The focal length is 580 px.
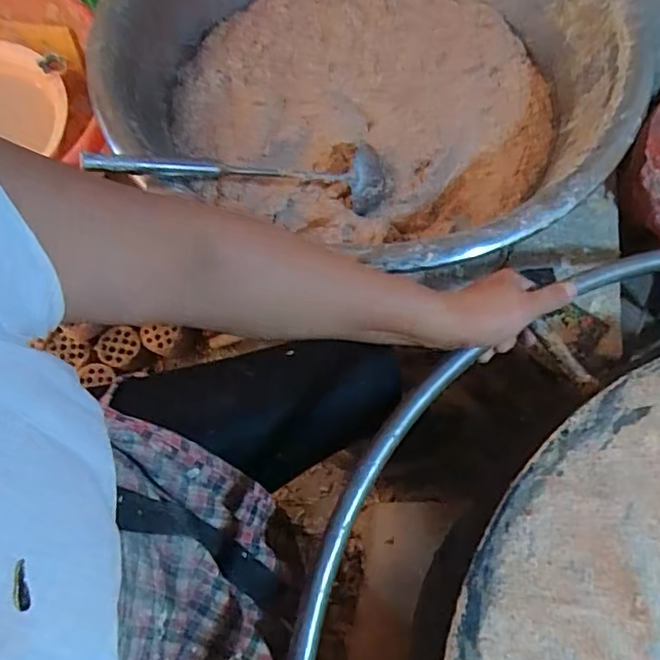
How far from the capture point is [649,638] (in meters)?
0.384

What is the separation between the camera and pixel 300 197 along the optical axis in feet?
2.427

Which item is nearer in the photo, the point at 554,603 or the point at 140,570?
the point at 554,603

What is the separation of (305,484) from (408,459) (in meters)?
0.233

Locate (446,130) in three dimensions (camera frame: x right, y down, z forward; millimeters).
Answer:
(150, -257, 748)

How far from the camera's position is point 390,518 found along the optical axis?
3.973 feet

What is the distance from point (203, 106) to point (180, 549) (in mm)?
564

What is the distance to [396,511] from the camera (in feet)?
3.971

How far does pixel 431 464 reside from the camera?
119.9 centimetres

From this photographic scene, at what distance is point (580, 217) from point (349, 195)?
0.299 meters

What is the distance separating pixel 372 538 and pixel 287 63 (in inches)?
36.04

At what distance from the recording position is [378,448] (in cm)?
46.3

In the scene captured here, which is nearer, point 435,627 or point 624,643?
point 624,643

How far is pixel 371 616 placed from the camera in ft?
3.846

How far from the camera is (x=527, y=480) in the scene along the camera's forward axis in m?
0.428

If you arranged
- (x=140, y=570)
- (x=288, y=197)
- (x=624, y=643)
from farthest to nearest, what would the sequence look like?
1. (x=288, y=197)
2. (x=140, y=570)
3. (x=624, y=643)

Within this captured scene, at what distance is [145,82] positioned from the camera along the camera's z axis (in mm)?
760

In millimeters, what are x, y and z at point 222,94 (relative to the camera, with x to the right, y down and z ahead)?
(-144, -316, 779)

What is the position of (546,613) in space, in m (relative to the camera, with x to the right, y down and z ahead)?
(0.146, 0.191, 0.392)

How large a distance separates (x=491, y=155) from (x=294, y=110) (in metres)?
0.271

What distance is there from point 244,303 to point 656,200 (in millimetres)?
551

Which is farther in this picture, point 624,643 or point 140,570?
point 140,570

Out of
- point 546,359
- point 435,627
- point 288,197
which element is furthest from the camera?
point 435,627
